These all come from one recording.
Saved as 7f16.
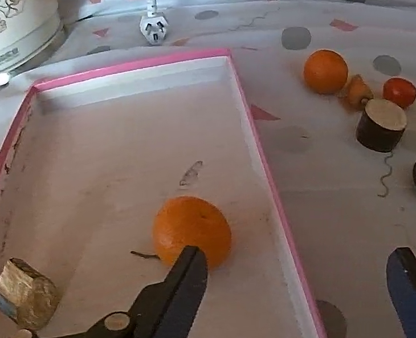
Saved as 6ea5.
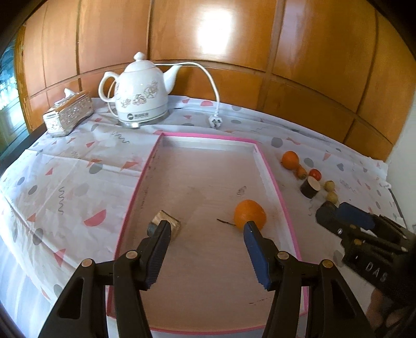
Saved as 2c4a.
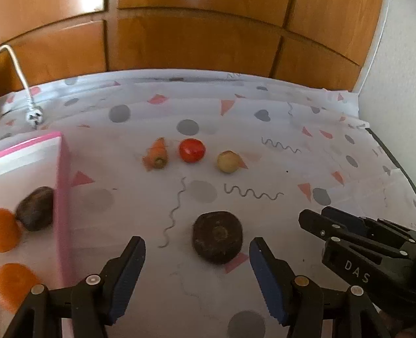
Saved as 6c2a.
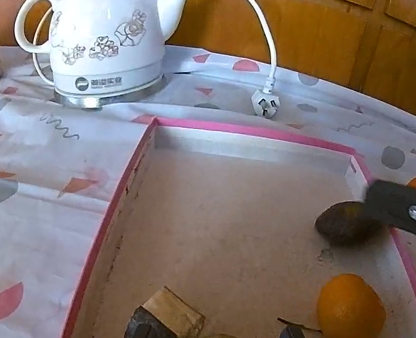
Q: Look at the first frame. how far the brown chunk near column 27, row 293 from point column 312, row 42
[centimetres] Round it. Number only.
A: 33
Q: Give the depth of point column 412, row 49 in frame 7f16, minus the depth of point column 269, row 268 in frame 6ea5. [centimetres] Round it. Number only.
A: 26
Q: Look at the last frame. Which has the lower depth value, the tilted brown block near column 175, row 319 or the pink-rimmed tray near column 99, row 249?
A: tilted brown block
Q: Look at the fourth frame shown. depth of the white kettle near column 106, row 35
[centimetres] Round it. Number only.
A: 33
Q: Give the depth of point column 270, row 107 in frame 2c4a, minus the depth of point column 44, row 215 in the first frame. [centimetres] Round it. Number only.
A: 11
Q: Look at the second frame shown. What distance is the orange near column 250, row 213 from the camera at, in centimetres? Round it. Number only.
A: 17
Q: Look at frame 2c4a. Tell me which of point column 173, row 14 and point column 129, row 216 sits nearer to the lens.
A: point column 129, row 216
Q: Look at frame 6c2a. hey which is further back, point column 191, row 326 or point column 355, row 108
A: point column 355, row 108
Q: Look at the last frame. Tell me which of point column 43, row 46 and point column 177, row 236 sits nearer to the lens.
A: point column 177, row 236
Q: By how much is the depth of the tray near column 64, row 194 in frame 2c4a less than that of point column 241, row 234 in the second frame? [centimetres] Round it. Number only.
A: 4
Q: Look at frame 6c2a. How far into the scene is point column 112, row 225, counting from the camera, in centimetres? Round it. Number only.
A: 19
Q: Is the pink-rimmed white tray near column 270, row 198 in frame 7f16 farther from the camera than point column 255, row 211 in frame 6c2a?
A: no
